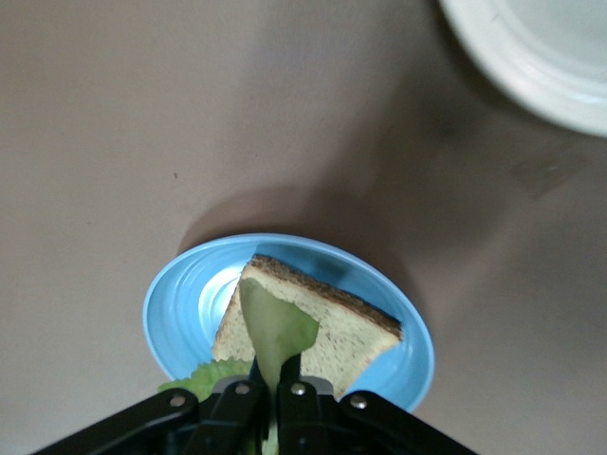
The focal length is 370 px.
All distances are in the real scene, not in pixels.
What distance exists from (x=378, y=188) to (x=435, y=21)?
0.269 ft

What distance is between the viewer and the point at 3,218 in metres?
0.26

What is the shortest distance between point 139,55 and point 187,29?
30 mm

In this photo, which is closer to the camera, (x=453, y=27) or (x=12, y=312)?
(x=453, y=27)

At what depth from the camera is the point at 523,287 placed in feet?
0.71

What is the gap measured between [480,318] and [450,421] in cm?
11.4

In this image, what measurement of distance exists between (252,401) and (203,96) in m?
0.15

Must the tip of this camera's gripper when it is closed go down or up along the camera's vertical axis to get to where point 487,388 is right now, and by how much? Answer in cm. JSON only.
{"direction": "down", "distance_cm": 5.7}

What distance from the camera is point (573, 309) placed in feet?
0.72

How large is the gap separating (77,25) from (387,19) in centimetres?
15.2

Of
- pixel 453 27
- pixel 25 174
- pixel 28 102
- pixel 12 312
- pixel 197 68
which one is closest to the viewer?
pixel 453 27

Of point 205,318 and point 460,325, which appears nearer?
point 460,325

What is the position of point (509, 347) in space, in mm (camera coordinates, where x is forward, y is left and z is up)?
(244, -136, -79)

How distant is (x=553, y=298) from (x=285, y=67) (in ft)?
0.66

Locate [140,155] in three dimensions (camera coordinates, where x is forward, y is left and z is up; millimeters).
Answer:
(215, 97, 43)

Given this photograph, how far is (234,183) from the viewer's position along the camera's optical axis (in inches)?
8.43

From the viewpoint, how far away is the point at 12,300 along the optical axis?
308 mm

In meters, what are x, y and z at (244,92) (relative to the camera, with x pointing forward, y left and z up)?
(0.186, 0.031, 0.069)

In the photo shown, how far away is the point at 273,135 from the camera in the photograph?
19.5 centimetres

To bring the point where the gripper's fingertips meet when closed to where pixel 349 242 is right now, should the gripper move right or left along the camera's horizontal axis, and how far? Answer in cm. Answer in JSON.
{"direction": "right", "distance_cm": 3.7}

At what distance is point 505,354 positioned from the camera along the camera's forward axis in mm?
247

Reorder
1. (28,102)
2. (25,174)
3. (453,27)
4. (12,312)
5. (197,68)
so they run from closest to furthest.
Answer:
(453,27)
(197,68)
(28,102)
(25,174)
(12,312)

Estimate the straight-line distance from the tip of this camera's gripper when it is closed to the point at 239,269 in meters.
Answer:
0.09

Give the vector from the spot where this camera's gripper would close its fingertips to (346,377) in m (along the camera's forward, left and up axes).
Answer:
(0.083, -0.038, -0.040)

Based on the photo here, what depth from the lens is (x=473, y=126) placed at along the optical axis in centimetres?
17.4

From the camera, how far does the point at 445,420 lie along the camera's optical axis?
294 millimetres

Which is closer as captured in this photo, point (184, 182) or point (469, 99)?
point (469, 99)
